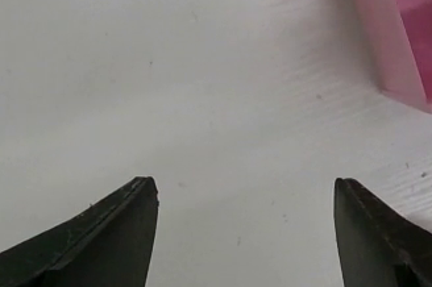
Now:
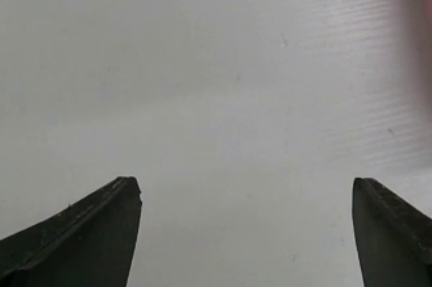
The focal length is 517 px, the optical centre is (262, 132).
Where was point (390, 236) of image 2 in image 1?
on the gripper
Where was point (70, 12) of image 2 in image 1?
out of view
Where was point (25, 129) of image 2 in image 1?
out of view
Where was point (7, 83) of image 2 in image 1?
out of view
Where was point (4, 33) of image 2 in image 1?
out of view
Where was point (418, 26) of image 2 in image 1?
out of view
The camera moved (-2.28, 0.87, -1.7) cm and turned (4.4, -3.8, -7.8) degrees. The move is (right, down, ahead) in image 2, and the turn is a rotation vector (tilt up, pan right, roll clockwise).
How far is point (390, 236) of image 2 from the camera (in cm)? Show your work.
In image 1: it moves with the camera, so can't triangulate
Depth by eye ≈ 10.4 cm
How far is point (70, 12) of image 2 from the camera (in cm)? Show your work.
In image 1: out of view, so can't triangulate
Depth by eye ≈ 30.2 cm
